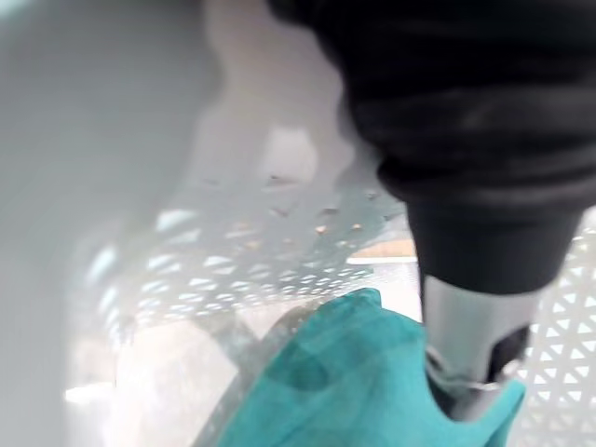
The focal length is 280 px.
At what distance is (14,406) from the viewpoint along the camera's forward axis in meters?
0.088

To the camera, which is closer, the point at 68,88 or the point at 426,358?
the point at 68,88

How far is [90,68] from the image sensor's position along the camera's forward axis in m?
0.046

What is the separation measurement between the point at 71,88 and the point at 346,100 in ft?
0.151

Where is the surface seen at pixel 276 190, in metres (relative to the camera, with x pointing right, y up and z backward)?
(-0.008, 0.011, -0.074)

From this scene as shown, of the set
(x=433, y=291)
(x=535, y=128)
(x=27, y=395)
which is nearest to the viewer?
(x=535, y=128)

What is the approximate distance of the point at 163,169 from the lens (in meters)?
0.057

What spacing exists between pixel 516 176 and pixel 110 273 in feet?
0.315

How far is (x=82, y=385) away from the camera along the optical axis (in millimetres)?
125

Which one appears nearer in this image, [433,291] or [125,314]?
[433,291]

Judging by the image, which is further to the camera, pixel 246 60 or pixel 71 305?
pixel 71 305

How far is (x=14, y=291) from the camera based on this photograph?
6.2 cm

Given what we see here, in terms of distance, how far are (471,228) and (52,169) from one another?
76 millimetres

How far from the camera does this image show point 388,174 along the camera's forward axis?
60mm

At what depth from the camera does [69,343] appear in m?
0.096

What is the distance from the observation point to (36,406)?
0.332 ft

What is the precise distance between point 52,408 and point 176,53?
0.473 ft

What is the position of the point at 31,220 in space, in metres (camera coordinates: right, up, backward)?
(-0.055, 0.002, -0.056)

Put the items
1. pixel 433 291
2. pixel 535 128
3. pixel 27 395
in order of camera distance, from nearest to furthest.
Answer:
pixel 535 128, pixel 433 291, pixel 27 395

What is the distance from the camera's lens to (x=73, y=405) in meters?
0.127

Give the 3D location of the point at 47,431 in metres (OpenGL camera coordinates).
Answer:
(-0.108, -0.083, -0.115)

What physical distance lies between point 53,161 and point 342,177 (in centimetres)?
5.9
